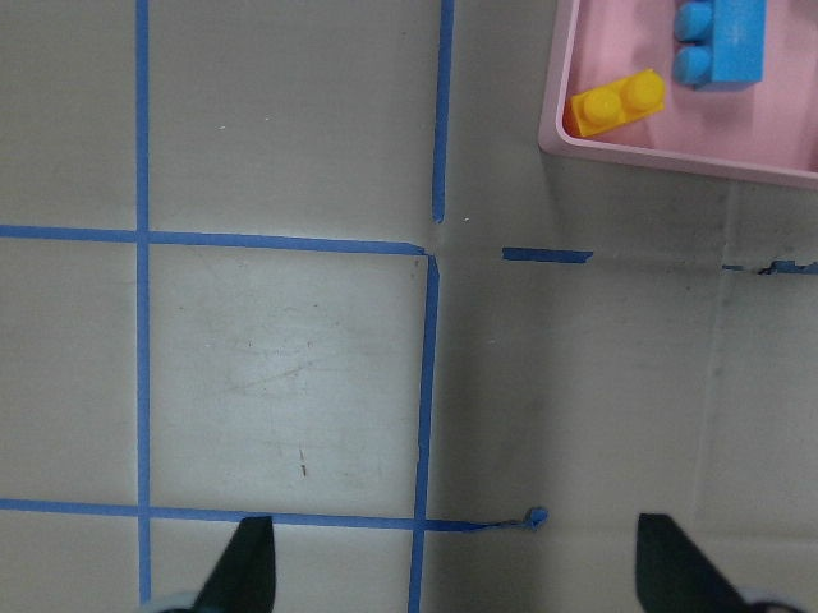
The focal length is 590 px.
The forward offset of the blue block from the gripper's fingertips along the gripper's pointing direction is 30.0 cm.
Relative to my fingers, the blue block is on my right.
